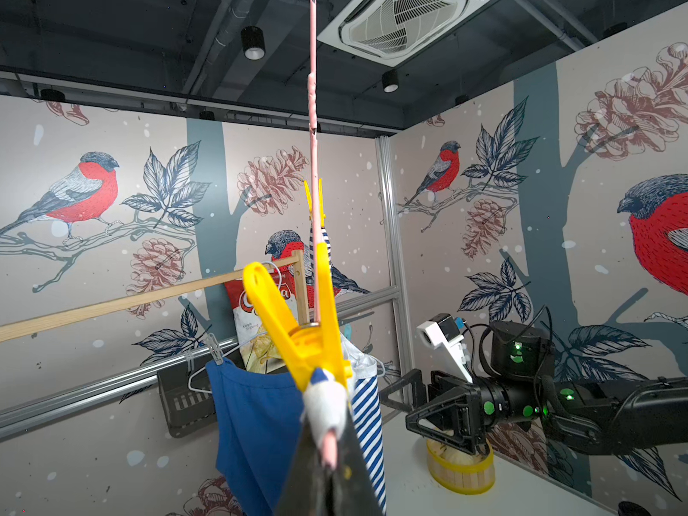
Is pixel column 133, row 206 less than 850 millimetres from the camera? (yes/no)
Answer: Yes.
Is pixel column 270, row 242 less than 600 millimetres from the camera? (yes/no)
Answer: No.
Is pixel column 50, row 439 less than 840 millimetres from the camera? (yes/no)
Answer: Yes.
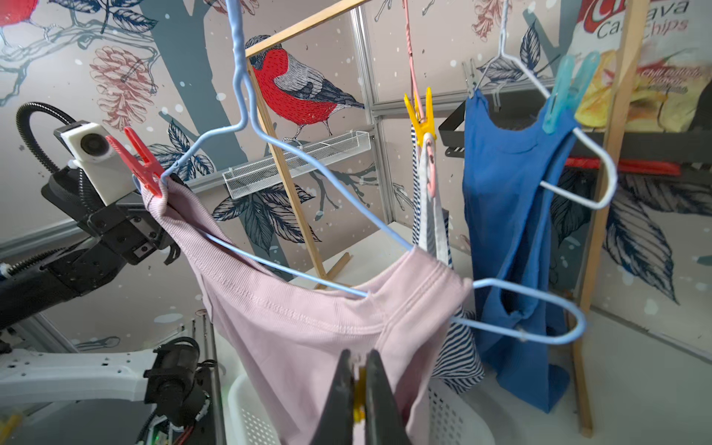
Is pixel column 521, row 140 less than 200 millimetres from the camera? (yes/no)
Answer: No.
Is pixel column 607, row 43 less than 200 millimetres from the camera? (yes/no)
Answer: No.
Is pixel column 510, row 146 less than 400 millimetres from the camera? (yes/no)
Answer: Yes.
